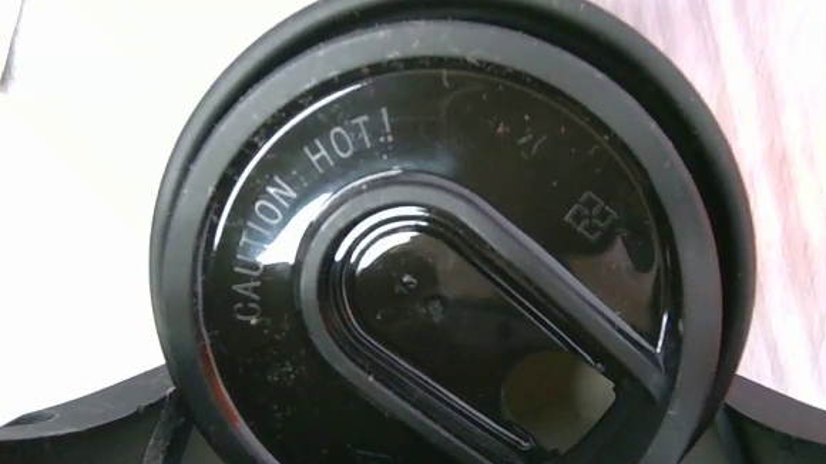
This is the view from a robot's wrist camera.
Is the fingertip distance to the black lid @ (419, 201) shorter than 7 centimeters? Answer yes or no.
Answer: no
